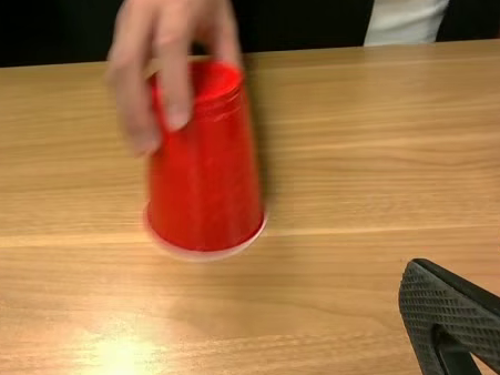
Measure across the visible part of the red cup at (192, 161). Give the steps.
Real size ≈ 7.0 cm
Edges: (149, 168), (254, 152)
Size in pixels = √((254 - 149)² + (168 - 152)²) = 106 px
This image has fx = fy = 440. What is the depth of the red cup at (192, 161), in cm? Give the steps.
Depth = focal length × real size / size in pixels = 440 × 7.0 / 106 = 29.1 cm
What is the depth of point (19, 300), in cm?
28.0
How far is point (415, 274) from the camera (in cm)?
7.7
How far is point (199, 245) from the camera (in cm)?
29.9
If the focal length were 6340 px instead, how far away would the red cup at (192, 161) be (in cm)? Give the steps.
Depth = focal length × real size / size in pixels = 6340 × 7.0 / 106 = 418.7 cm
